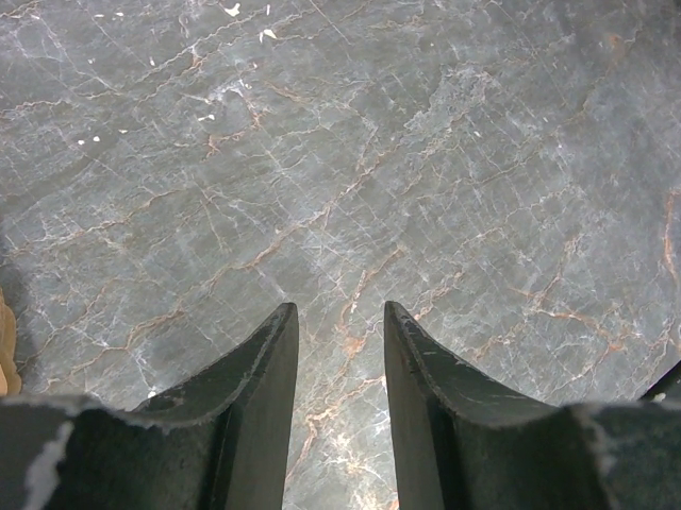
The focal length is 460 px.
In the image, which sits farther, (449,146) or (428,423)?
(449,146)

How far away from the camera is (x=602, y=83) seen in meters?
0.400

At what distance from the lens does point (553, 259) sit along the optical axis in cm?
33.0

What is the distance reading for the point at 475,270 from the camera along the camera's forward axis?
0.992 ft

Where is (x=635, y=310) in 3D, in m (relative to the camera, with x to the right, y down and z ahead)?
(0.227, 0.043, 0.349)

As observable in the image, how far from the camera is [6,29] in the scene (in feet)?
0.763

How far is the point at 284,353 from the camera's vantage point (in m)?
0.111

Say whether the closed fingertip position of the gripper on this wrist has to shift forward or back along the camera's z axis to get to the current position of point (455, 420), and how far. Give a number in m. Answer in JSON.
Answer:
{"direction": "back", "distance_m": 0.091}

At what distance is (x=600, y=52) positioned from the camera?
40.9 centimetres

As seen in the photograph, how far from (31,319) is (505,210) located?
0.288 metres

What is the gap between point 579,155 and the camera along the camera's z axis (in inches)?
14.43

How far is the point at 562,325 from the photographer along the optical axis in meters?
0.318

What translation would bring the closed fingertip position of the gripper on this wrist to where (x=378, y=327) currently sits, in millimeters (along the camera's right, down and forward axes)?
(22, 23, 119)

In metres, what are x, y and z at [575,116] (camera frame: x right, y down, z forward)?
(0.194, -0.115, 0.376)

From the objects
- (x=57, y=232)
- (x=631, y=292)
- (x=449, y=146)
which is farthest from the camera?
(x=631, y=292)

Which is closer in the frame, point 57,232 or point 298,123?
point 57,232

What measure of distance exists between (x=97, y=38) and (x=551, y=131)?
0.320m

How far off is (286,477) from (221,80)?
0.728ft

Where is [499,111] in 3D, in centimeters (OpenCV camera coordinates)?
(12.0, -10.9, 34.5)

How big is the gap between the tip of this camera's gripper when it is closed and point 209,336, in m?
0.109

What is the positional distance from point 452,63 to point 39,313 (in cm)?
30.7

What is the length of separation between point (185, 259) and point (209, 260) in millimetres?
12

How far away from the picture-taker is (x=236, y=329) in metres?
0.239

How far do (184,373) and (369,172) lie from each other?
6.26 inches

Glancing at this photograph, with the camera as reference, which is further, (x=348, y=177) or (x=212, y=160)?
(x=348, y=177)

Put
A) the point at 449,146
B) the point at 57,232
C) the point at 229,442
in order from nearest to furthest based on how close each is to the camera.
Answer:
1. the point at 229,442
2. the point at 57,232
3. the point at 449,146

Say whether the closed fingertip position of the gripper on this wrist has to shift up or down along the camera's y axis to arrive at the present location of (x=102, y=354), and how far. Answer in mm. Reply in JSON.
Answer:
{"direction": "down", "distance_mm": 27}
